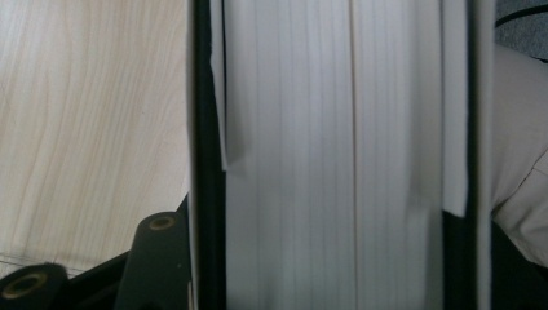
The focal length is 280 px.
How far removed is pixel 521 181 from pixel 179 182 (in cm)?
37.7

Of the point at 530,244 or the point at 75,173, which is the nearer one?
the point at 75,173

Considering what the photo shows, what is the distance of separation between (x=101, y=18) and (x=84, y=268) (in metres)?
0.228

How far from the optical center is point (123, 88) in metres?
0.255

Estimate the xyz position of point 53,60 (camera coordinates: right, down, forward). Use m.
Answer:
(-0.203, -0.088, 0.256)

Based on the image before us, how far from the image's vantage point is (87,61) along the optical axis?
25.6cm

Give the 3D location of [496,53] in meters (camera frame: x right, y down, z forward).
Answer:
(0.266, -0.122, 0.333)

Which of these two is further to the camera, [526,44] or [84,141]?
[526,44]

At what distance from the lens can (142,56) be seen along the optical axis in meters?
0.257

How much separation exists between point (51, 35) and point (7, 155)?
0.383ft

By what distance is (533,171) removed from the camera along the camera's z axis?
12.36 inches

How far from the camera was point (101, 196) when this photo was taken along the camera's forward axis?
250 millimetres

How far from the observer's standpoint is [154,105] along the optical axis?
25.5 centimetres

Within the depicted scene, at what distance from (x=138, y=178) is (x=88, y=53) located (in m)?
0.125

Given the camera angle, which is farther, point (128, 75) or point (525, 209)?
point (525, 209)

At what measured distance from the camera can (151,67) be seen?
25.6 centimetres

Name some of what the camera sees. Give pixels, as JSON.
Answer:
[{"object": "book", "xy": [330, 155]}]

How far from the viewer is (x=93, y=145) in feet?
0.828
